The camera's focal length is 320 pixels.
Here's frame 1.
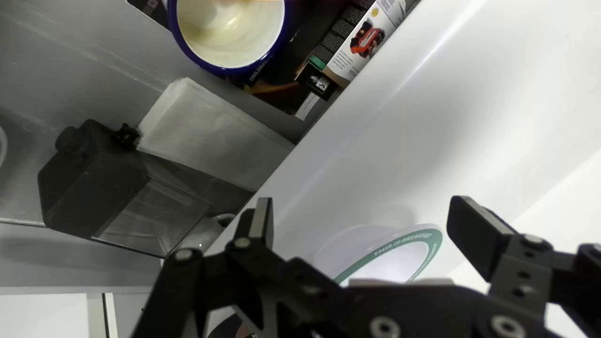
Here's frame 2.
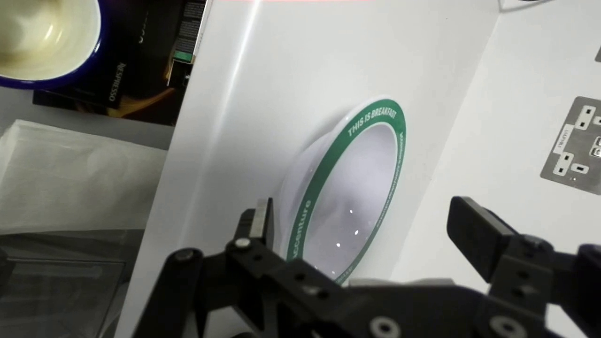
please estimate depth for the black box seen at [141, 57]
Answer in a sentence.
The estimated depth of the black box seen at [141, 57] from the camera is 314 millimetres.
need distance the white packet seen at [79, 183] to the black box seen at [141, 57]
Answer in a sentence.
The direct distance between the white packet seen at [79, 183] and the black box seen at [141, 57] works out to 132 millimetres.
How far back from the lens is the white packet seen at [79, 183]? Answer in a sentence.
From the viewpoint of this photo, the white packet seen at [79, 183] is 293 millimetres away.
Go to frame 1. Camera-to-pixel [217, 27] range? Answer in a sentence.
Pixel [217, 27] is at a depth of 311 millimetres.
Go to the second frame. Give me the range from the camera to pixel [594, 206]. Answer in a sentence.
Pixel [594, 206] has a depth from the camera of 519 millimetres.
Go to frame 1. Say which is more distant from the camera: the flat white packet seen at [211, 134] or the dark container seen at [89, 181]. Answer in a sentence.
Between the flat white packet seen at [211, 134] and the dark container seen at [89, 181], the one lying at greater depth is the flat white packet.
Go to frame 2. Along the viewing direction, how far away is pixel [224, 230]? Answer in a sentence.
Along the camera's viewing axis, pixel [224, 230] is 201 millimetres out.
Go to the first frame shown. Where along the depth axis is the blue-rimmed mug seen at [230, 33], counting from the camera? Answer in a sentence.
Looking through the camera, the blue-rimmed mug seen at [230, 33] is about 308 millimetres away.
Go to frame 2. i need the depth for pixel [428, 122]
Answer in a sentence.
From the lens, pixel [428, 122] is about 488 millimetres away.
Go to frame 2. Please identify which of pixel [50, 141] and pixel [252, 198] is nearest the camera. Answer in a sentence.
In the depth comparison of pixel [50, 141] and pixel [252, 198], the closer one is pixel [252, 198].
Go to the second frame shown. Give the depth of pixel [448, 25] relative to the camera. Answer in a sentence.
Along the camera's viewing axis, pixel [448, 25] is 399 millimetres out.
